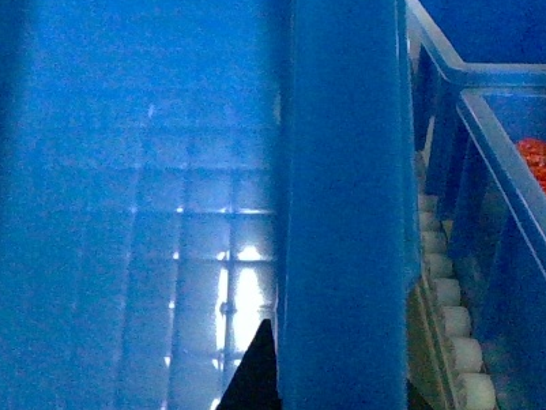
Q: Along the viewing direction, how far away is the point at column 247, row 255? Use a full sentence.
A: Measured from the camera, the point at column 247, row 255 is 23.9 centimeters away.
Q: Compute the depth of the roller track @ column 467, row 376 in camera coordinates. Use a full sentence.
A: The distance between the lens and the roller track @ column 467, row 376 is 41.7 centimeters.
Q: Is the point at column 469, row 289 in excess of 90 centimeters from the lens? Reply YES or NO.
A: NO
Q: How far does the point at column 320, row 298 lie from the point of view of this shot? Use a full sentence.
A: Seen from the camera, the point at column 320, row 298 lies at a depth of 7.1 centimeters.
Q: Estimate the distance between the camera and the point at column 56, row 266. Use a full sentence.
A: From where the picture was taken, the point at column 56, row 266 is about 23.8 centimeters away.
